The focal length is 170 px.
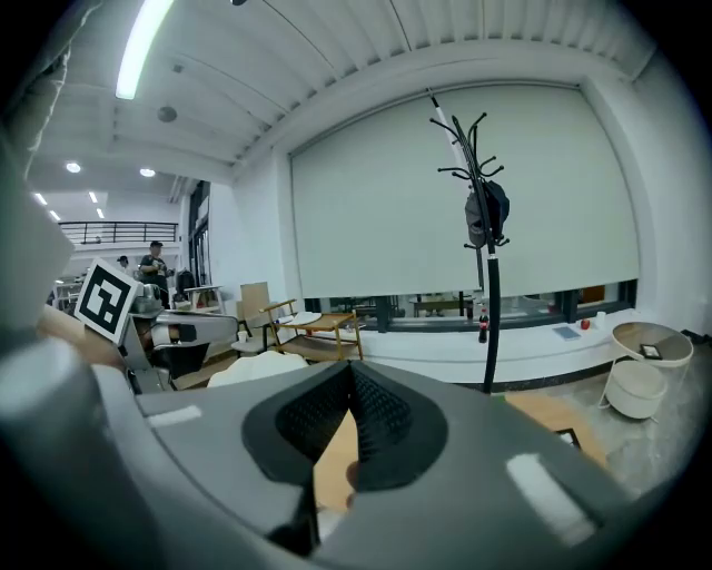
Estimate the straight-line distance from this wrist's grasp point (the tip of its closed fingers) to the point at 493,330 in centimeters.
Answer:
88.1

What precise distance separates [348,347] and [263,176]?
7.039ft

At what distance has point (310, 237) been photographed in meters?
1.756

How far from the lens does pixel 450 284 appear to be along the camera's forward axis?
116.1 centimetres

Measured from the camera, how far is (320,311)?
2.094 meters

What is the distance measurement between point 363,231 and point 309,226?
24.80 inches

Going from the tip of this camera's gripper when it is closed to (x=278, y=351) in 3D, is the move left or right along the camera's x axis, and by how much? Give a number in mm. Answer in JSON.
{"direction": "left", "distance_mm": 579}

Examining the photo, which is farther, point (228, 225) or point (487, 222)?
point (228, 225)

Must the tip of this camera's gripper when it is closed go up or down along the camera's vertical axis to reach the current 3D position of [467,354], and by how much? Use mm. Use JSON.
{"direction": "down", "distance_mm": 500}

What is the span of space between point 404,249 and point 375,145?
39.58 inches

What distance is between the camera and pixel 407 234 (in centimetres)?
128.4

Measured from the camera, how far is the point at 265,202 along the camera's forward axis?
1.801 meters

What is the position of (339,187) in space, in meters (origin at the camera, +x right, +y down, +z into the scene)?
(-0.095, -0.828, 1.540)

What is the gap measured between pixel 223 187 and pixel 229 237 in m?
1.050

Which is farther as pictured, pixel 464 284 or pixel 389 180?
pixel 389 180

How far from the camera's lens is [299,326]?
1.076 metres

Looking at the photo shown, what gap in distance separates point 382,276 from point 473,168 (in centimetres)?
100.5

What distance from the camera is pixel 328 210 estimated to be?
1623 mm

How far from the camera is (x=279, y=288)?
1761 millimetres

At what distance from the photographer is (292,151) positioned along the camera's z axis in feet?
5.873

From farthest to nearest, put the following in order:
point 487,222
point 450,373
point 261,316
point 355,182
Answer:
1. point 261,316
2. point 355,182
3. point 450,373
4. point 487,222

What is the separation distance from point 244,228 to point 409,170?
2126mm

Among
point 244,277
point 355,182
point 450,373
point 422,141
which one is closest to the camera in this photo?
point 450,373

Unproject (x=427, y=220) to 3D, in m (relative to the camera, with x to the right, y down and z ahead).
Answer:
(0.598, -0.399, 1.200)

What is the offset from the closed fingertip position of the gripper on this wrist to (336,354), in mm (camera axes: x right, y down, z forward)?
(-84, 508, 987)

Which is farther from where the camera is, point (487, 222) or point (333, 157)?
point (333, 157)

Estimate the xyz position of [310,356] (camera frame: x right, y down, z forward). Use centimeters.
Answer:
(-27.0, 58.4, 109.3)
